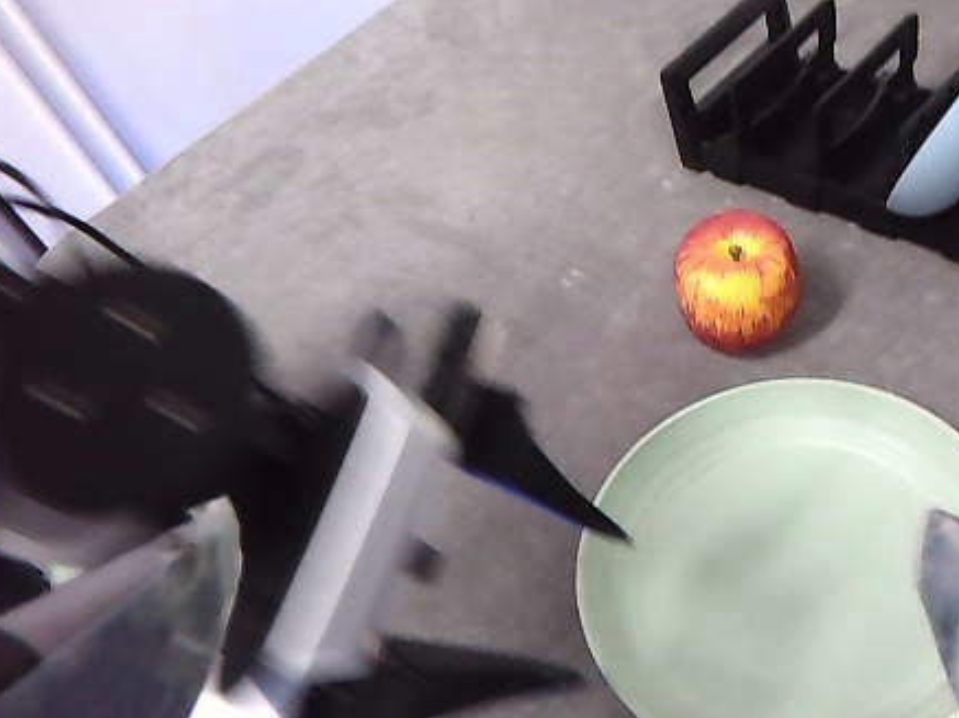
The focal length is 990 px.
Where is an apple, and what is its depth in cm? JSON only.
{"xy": [738, 284], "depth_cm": 52.1}
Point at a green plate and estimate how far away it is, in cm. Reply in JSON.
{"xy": [758, 624], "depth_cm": 45.6}
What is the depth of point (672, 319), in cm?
59.6
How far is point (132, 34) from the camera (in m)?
1.417
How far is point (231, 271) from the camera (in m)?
0.747
